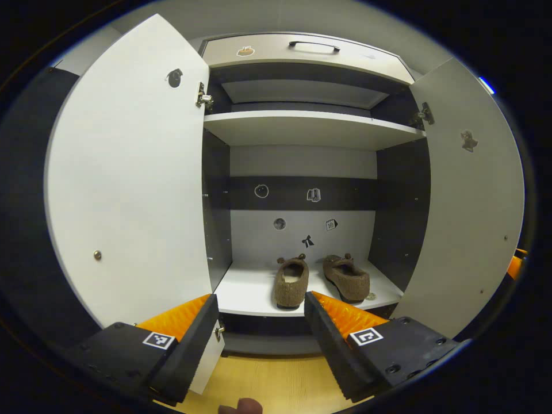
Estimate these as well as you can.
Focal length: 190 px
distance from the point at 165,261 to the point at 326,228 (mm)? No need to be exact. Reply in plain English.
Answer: 493 mm
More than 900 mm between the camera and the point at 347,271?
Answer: nope
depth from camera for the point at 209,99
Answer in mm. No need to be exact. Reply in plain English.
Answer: That's 274 mm.
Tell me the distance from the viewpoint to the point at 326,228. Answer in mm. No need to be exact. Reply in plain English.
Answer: The point at 326,228 sits about 580 mm away.
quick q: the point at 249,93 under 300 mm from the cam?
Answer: nope
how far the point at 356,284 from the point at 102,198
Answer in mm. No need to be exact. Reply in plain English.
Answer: Looks like 437 mm.
